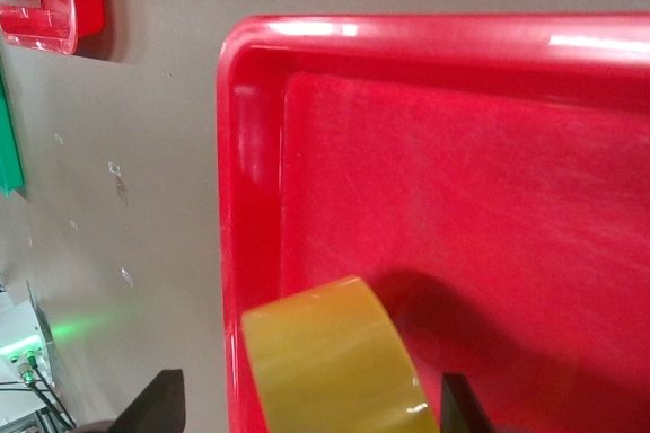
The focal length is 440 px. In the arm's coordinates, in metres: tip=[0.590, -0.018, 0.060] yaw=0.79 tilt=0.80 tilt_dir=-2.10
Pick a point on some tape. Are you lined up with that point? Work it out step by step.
Tape: pixel (349, 416)
Going straight down, the gripper lands at: (412, 323)
Gap right in the image ≈ 0.025 m (measured in the arm's xy plane; from this camera angle, the point appears left of the landing spot)
Gap up in the image ≈ 0.006 m (measured in the arm's xy plane; from this camera angle, the point appears below the landing spot)
Image right, in the arm's axes = (cos(yaw), sin(yaw)) = (cos(0.79), sin(0.79)) = (0.704, 0.710)
Image up, in the arm's axes = (-sin(yaw), cos(yaw)) = (-0.710, 0.704)
Move = gap right * image right + gap up * image up = 0.025 * (0.704, 0.710) + 0.006 * (-0.710, 0.704) = (0.013, 0.022) m
Goal = tip + move = (0.590, -0.018) + (0.013, 0.022) = (0.603, 0.004) m
Length of the move = sqrt(0.013^2 + 0.022^2) = 0.026 m
Lined up (within 0.02 m)? 0.026 >= 0.02, so no
